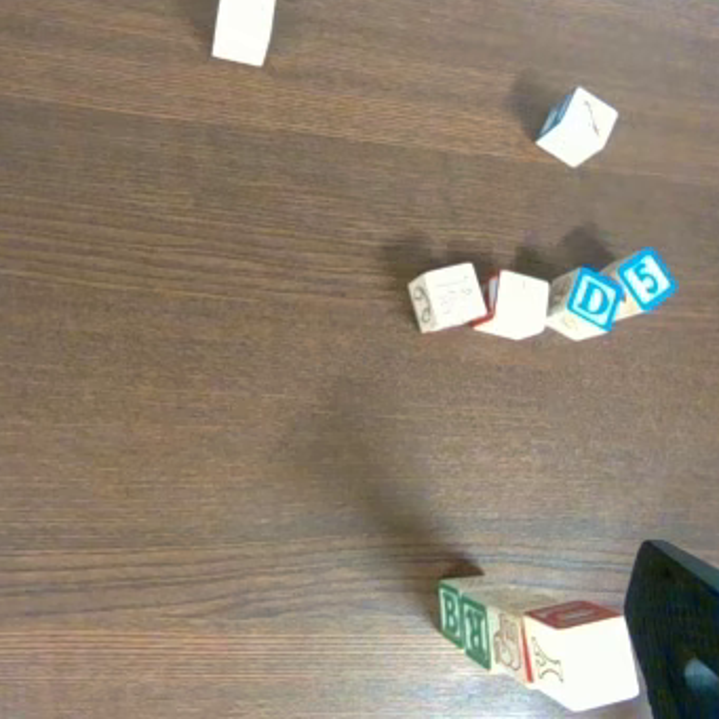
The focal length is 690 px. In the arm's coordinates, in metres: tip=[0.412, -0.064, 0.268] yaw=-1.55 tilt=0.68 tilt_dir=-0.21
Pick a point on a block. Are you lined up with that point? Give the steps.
Block: at (574, 138)
Spot straight below the gripper: (196, 506)
Error right in the picture ≈ 0.221 m
Error up in the picture ≈ 0.223 m
Picture right, in the arm's axes = (cos(yaw), sin(yaw)) = (cos(-1.55), sin(-1.55)) = (0.021, -1.000)
Picture up, in the arm's axes = (-sin(yaw), cos(yaw)) = (1.000, 0.021)
Move = error right · picture right + error up · picture up = 0.221 · (0.021, -1.000) + 0.223 · (1.000, 0.021) = (0.228, -0.216) m
Target = tip + move = (0.412, -0.064) + (0.228, -0.216) = (0.640, -0.280) m
Distance to move = √(0.228² + (-0.216)²) = 0.314 m
Lined up (within 0.02 m)? 0.314 ≥ 0.02, so no
